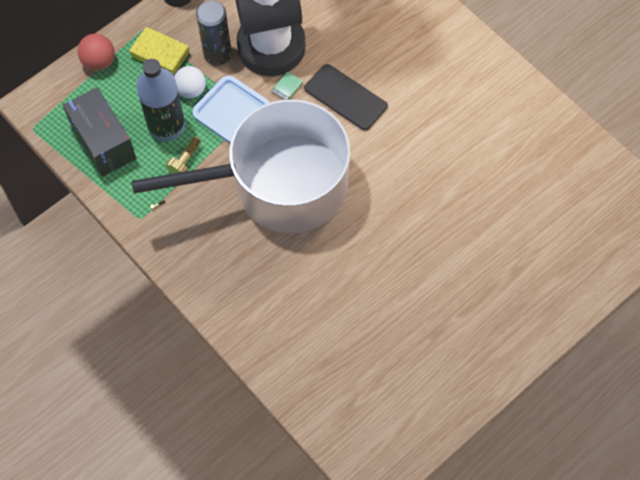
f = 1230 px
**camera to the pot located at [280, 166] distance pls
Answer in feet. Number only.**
7.1

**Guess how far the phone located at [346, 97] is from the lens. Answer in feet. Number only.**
7.3

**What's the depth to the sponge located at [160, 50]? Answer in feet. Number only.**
7.4

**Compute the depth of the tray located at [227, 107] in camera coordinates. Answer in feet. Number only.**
7.3

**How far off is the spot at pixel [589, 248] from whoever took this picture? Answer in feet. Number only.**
6.9

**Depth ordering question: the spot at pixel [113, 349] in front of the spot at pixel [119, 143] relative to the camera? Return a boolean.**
False

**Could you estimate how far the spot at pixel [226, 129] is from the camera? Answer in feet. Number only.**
7.2

